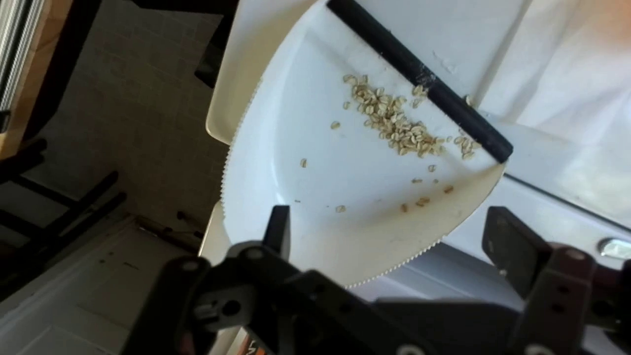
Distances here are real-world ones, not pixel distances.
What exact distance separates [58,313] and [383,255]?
1.324 m

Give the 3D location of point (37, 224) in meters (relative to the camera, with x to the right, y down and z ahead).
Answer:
(-1.172, 0.191, 1.511)

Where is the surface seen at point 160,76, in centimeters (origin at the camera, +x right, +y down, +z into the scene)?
(-59.6, -38.6, 136.5)

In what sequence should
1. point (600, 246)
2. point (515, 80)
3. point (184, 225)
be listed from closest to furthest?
point (515, 80) → point (600, 246) → point (184, 225)

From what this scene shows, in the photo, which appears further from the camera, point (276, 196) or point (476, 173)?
point (276, 196)

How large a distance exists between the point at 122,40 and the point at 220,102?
1243mm

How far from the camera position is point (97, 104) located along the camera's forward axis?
1.472 meters

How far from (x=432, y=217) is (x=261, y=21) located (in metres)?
0.233

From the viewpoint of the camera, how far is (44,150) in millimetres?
1610

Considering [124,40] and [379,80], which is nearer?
[379,80]

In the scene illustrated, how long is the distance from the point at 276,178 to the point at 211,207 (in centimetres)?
126.1

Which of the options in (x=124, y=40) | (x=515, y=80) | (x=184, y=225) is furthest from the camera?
(x=184, y=225)

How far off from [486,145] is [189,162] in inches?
53.33

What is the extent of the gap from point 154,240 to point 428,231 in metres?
1.588

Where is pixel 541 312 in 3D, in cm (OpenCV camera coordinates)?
(5.0, 3.0, 8.2)

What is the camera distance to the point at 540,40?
278mm

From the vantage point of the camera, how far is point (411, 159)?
1.070 ft

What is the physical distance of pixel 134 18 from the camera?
51.12 inches

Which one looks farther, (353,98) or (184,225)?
(184,225)

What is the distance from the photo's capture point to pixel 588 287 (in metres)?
0.093

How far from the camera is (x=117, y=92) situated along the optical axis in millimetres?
1433

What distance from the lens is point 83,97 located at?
1.472 meters

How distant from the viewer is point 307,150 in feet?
1.124
